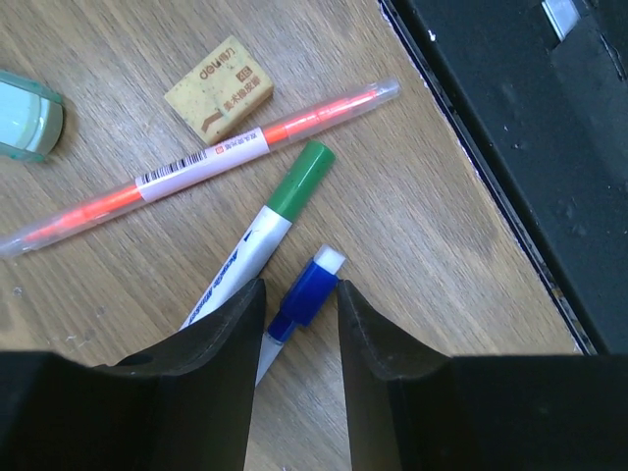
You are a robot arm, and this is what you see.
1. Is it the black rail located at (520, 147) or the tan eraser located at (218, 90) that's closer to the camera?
The tan eraser sits closer.
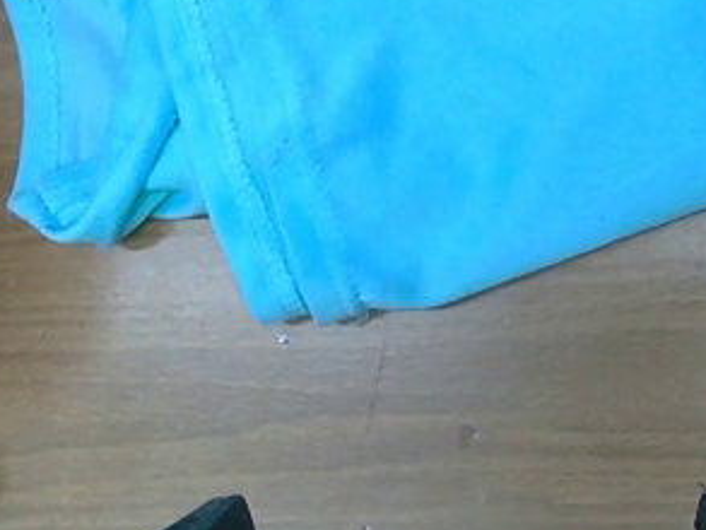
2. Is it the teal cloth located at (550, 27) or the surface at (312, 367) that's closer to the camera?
The teal cloth located at (550, 27) sits closer.
